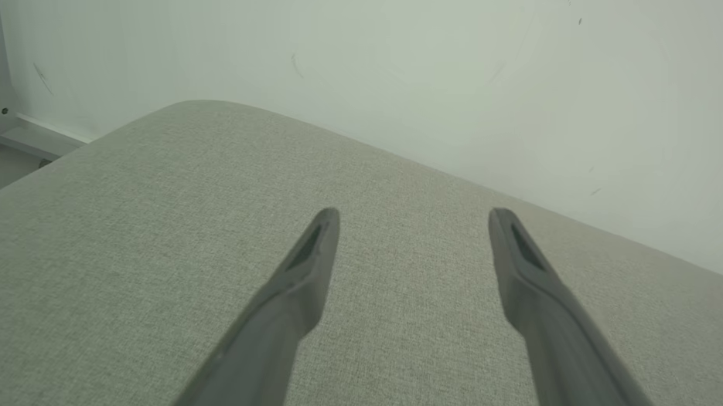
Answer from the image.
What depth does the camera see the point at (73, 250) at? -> Roughly 25.7 cm
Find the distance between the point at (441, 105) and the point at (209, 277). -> Roughly 46.2 cm
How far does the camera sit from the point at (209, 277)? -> Roughly 25.9 cm
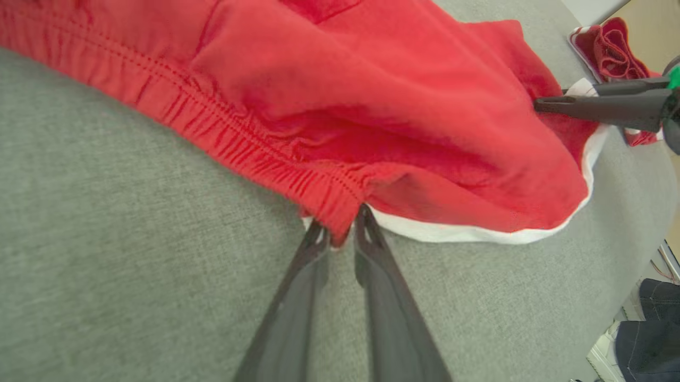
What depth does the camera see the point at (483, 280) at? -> Roughly 13.2 cm
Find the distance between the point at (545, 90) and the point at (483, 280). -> Roughly 17.0 cm
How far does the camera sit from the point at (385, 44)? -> Roughly 13.8 cm
